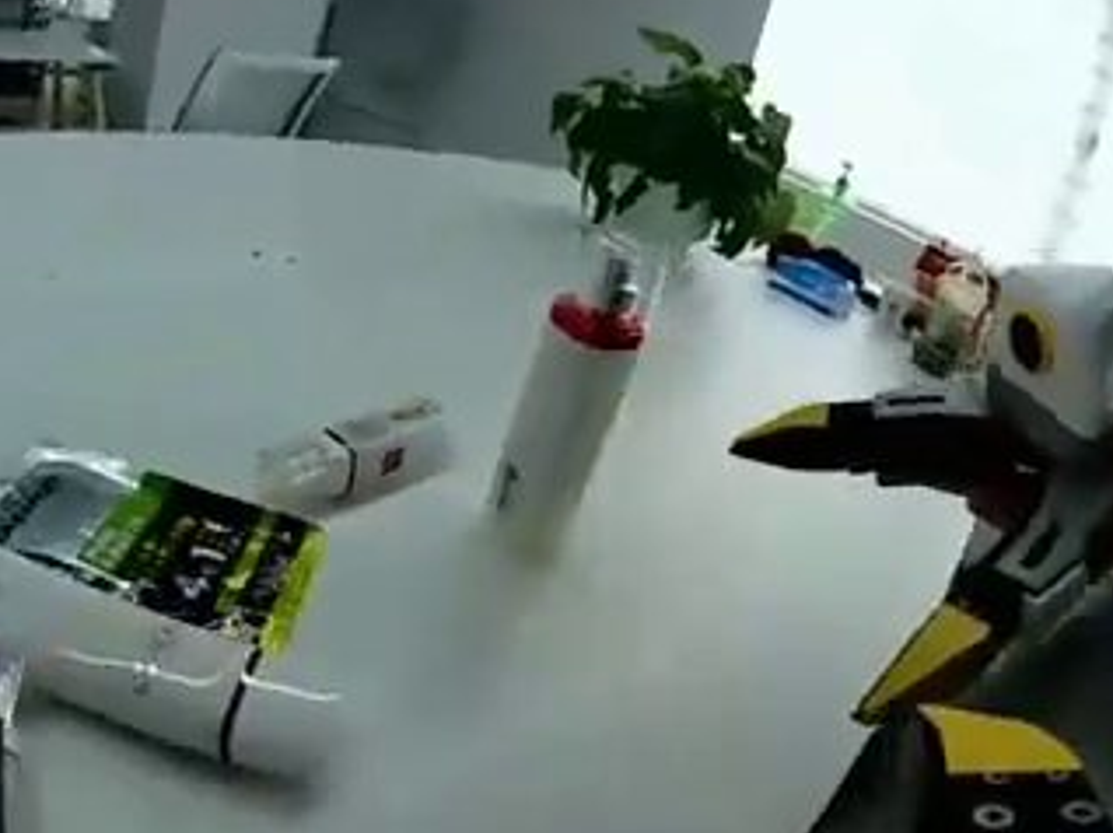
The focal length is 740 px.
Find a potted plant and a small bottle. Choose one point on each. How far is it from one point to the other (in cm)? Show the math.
Potted plant: pixel (677, 162), depth ≈ 94.8 cm
Small bottle: pixel (593, 337), depth ≈ 32.8 cm
Gap across the image ≈ 37.7 cm
Depth gap = 94.8 - 32.8 = 62.0 cm
Distance = √(gap across the image² + depth gap²) = √(37.7² + 62.0²) = 72.6 cm
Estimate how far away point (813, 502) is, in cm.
51.4
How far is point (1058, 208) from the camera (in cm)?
167.4
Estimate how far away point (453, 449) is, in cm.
45.9
